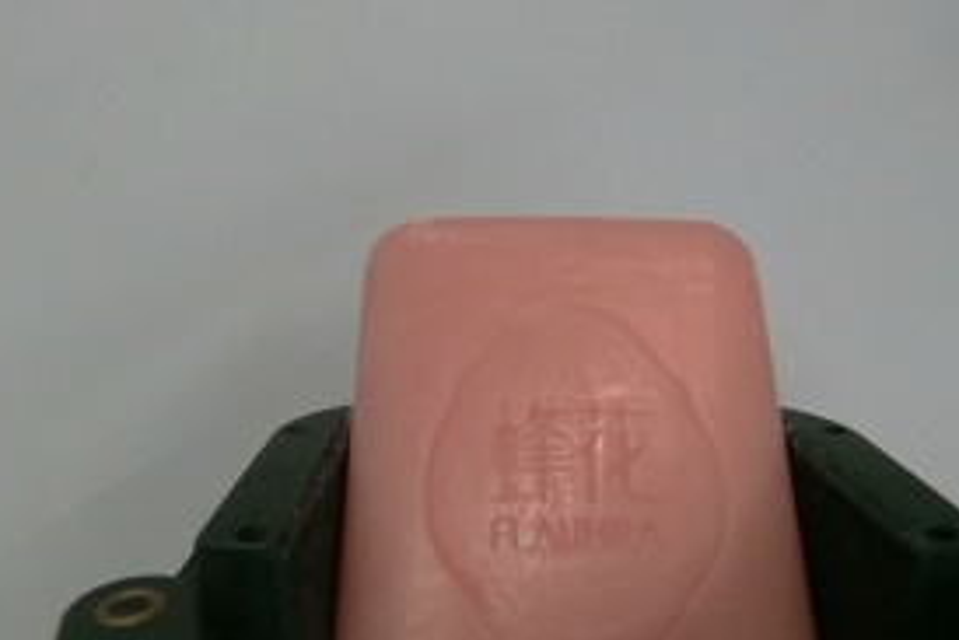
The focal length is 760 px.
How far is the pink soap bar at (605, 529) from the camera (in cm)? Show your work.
True size ≈ 4.5 cm
Edge pixels: (344, 529), (792, 529)
Size in the image = 792 - 344 = 448 px
Depth = focal length × true size / size in the image = 760 × 4.5 / 448 = 7.6 cm
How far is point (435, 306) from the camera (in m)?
0.08
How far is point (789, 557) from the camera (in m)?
0.08
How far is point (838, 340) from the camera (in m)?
0.17
